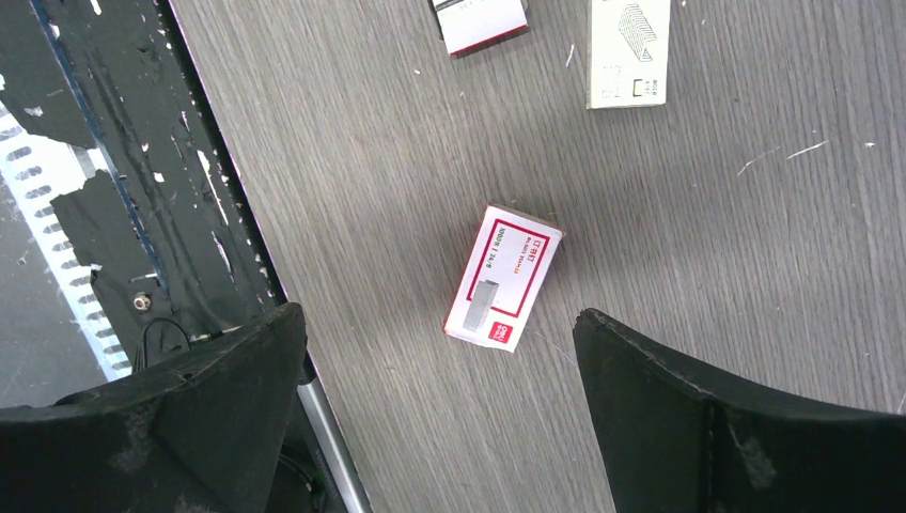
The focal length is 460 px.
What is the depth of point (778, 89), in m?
0.200
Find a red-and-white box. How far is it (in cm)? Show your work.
Pixel: (517, 241)
Edges: (479, 345), (527, 216)
Size in pixels = sqrt((527 - 479)^2 + (345 - 216)^2) = 138 px
Actual size ≈ 6.7 cm
Depth = focal length * actual size / size in pixels = 460 * 6.7 / 138 = 22.3 cm
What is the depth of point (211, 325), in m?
0.263
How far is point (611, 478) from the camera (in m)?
0.119
